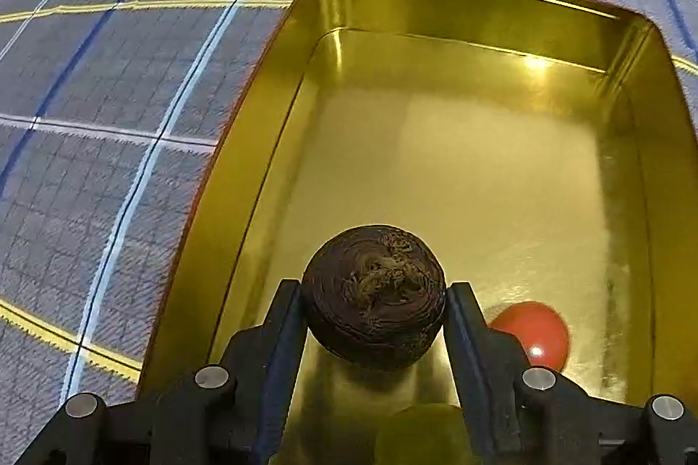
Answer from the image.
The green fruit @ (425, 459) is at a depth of 4in.
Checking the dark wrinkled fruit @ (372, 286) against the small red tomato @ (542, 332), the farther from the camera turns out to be the small red tomato.
